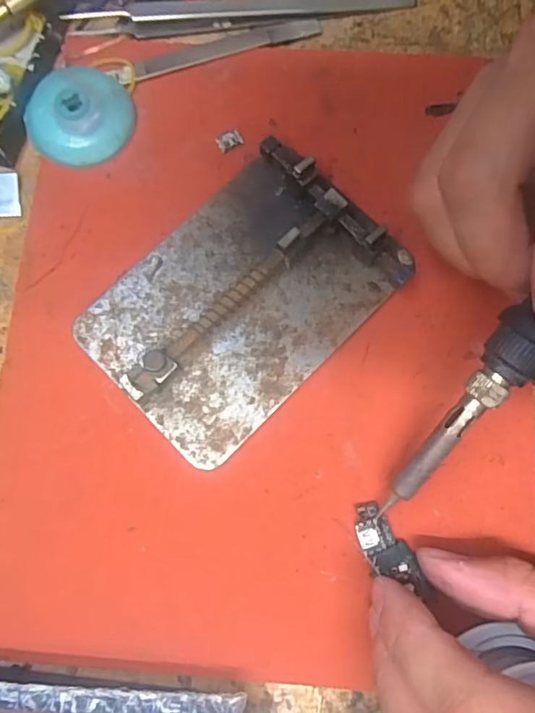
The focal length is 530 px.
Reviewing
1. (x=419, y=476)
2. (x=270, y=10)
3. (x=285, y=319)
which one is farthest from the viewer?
(x=270, y=10)

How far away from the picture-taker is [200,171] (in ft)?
0.737

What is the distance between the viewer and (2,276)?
21.9 centimetres

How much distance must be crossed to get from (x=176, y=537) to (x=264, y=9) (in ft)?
0.747

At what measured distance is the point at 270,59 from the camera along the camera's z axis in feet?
0.771

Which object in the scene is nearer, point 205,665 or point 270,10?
point 205,665

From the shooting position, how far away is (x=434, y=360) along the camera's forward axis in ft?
0.676

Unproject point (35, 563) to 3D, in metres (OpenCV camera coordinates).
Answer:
(-0.083, 0.074, 0.190)

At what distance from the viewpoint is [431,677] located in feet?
0.450

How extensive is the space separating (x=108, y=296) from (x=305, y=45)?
0.480 ft

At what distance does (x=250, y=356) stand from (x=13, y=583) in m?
0.117

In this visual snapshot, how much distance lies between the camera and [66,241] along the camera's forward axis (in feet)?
0.712

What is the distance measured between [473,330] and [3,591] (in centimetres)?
19.9

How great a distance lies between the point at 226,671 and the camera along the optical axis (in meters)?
0.181

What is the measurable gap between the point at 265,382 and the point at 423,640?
99mm

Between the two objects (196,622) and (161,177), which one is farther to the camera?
(161,177)

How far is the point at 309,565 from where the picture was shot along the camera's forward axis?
0.190 metres

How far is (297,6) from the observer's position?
0.240m

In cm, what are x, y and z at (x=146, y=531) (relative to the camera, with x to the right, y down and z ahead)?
(-4.4, 6.3, 19.2)

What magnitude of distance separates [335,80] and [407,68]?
1.30 inches

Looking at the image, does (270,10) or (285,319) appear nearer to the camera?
(285,319)

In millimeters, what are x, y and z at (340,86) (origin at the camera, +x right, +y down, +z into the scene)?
(32, -119, 233)

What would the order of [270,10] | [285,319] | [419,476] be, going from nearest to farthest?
[419,476], [285,319], [270,10]
